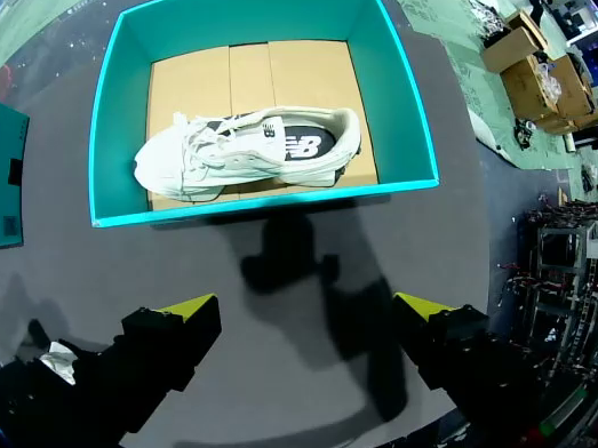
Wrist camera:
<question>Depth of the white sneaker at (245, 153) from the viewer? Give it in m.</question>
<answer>~0.223 m.</answer>
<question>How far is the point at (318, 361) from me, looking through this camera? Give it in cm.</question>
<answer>~35.8 cm.</answer>
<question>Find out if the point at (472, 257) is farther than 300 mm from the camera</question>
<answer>Yes.</answer>
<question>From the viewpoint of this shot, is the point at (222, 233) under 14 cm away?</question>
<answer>No.</answer>
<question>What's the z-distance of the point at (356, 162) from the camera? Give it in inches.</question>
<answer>~13.8 in.</answer>
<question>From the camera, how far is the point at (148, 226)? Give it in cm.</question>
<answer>~31.7 cm.</answer>
